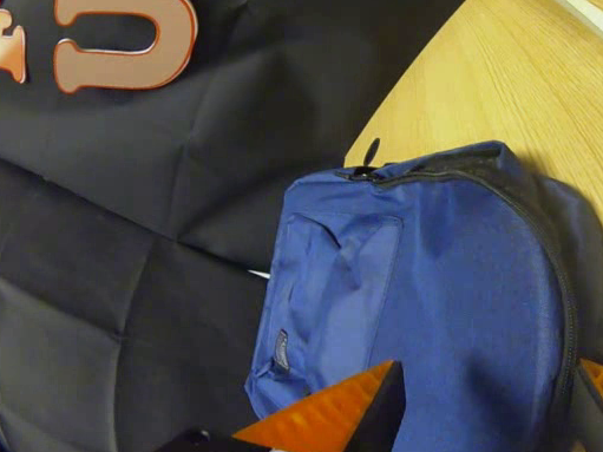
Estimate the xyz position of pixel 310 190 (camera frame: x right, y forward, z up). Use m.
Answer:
(0.011, 0.450, 0.047)

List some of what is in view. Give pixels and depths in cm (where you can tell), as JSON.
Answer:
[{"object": "blue schoolbag", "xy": [437, 312], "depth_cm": 20.5}, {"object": "black cloth wall", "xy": [131, 169]}]

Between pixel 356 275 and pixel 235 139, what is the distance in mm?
566

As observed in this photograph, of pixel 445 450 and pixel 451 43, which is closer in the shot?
pixel 445 450

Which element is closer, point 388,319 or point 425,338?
point 425,338

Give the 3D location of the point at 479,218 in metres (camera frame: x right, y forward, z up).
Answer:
(0.099, 0.193, 0.004)

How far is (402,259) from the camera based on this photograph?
27.6cm

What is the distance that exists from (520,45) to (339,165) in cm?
57.9

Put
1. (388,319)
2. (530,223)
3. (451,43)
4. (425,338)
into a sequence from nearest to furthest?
(530,223)
(425,338)
(388,319)
(451,43)

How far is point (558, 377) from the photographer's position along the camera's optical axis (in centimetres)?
11.6

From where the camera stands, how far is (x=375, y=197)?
13.46 inches

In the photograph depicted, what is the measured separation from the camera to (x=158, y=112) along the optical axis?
734 mm

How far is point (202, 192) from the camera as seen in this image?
90.0 cm

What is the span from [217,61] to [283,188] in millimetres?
371

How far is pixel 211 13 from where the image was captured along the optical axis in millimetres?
560

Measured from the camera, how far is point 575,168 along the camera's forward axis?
0.19 m

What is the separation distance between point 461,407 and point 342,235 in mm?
241

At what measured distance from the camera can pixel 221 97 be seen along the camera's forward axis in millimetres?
715
